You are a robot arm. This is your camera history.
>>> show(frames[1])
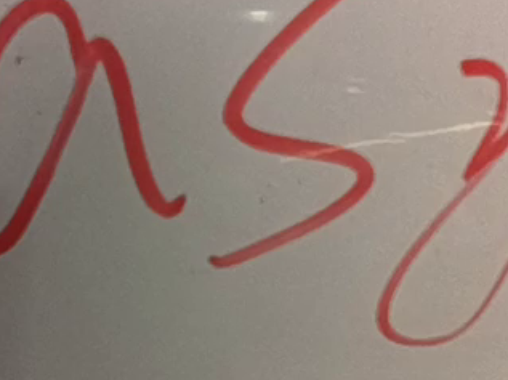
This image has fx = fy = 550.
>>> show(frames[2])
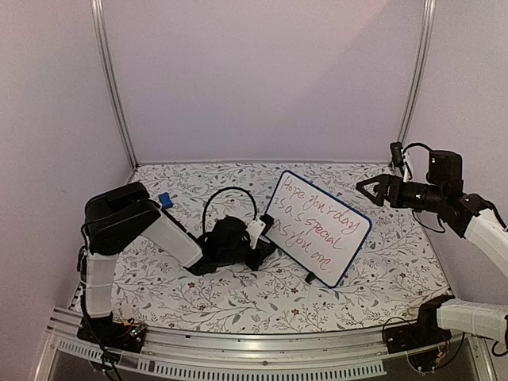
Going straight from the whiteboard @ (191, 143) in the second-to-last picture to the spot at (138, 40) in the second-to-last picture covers 15 millimetres.
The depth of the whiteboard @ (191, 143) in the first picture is 71 millimetres.
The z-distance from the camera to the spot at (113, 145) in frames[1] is 69 millimetres.
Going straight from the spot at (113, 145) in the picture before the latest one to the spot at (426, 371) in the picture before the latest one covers 70 millimetres.
